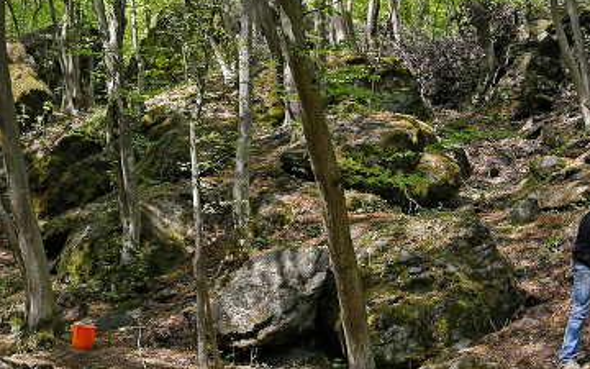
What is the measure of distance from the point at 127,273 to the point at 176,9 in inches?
169

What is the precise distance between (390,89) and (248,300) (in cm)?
709

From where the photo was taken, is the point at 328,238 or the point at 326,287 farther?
the point at 326,287

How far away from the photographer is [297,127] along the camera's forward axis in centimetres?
1285

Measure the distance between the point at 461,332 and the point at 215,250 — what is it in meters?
4.62

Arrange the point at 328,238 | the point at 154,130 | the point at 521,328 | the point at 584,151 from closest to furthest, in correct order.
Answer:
the point at 328,238 < the point at 521,328 < the point at 584,151 < the point at 154,130

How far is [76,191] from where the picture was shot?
46.9 feet

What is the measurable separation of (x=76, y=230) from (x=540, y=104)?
417 inches

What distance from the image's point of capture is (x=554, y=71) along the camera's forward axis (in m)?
17.8

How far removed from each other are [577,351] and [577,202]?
14.0 feet

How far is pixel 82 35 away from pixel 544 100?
10841 mm

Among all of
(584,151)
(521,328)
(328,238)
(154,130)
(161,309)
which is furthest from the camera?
(154,130)

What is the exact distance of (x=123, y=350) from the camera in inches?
364

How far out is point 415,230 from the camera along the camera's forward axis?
9.09 meters

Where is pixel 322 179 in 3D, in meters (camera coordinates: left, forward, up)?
(-0.19, 5.25, 0.04)

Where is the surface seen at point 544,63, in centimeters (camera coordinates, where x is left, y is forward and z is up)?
(-594, 1780, 288)

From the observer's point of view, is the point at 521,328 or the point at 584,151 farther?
the point at 584,151

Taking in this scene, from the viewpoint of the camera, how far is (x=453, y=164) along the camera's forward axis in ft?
39.1

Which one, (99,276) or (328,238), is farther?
(99,276)

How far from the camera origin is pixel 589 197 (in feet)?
34.9

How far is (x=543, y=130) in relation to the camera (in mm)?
15319

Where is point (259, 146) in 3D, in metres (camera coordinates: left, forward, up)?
(0.66, 14.36, 0.72)

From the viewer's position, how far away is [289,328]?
346 inches
